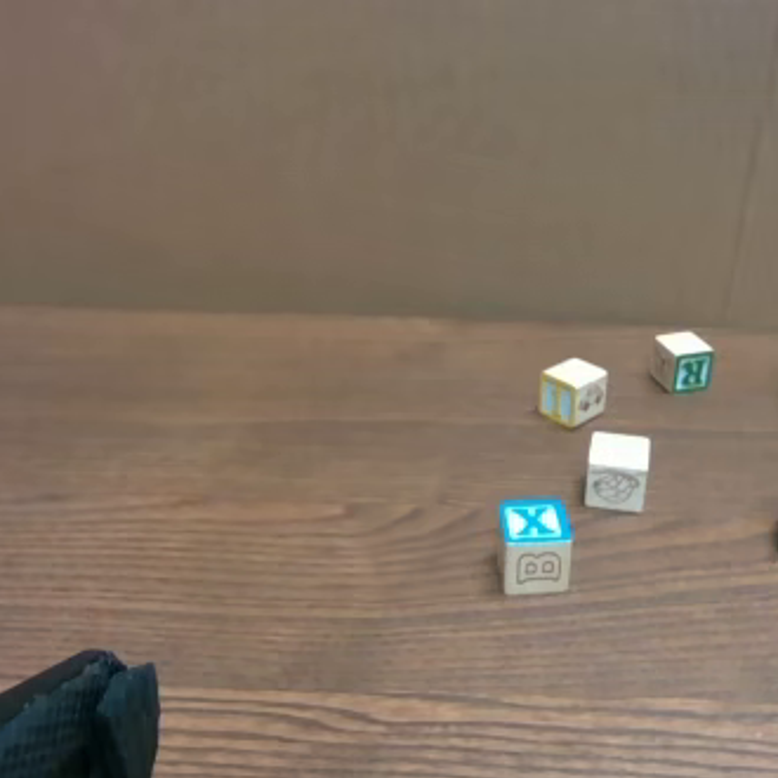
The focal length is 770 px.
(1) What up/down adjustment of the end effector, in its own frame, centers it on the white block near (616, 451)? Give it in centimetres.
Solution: Go 11.5 centimetres down.
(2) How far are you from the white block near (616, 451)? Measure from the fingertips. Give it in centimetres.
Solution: 31.0 centimetres, roughly.
